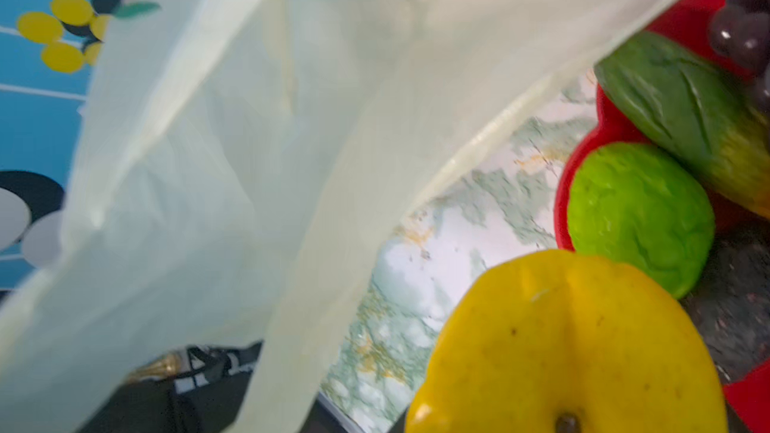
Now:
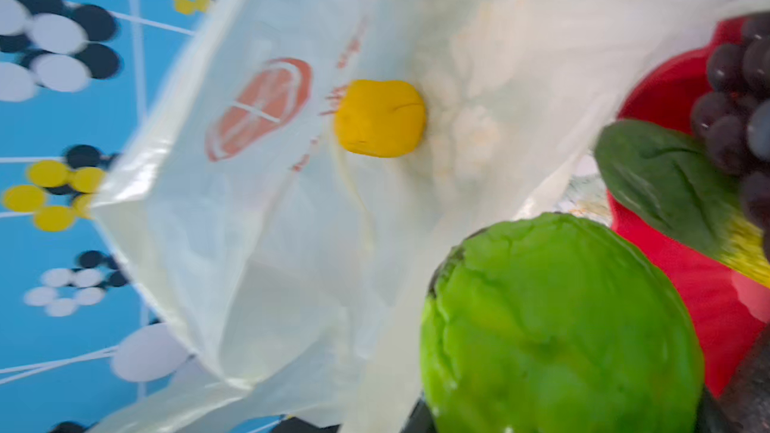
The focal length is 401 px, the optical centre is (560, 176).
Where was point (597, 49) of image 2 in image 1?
out of view
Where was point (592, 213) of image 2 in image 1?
[557, 161]
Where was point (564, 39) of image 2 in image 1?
out of view
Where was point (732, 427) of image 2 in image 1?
on the gripper
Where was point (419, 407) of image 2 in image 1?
on the gripper
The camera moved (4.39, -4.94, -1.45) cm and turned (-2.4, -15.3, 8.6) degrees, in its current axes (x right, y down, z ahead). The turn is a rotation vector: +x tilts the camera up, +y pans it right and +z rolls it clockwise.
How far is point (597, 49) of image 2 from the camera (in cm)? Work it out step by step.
In image 1: out of view, so can't triangulate
Depth by eye ≈ 25.8 cm
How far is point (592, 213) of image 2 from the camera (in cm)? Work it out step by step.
In image 1: (557, 161)
Lens distortion: small
Without the rotation = (557, 161) rotated by (2.4, 15.3, -8.6) degrees = (663, 136)
Shift in y = 136 - 213 = -77 px
Pixels from centre = 136 - 176 = -40 px
Depth = (focal length * move down - pixels from centre * move ahead) / shift = (401 * (-4.94) - (-40) * (-1.45)) / (-77) = (-1980.94 - 58) / (-77) = -2038.94 / (-77) = 26.5 cm
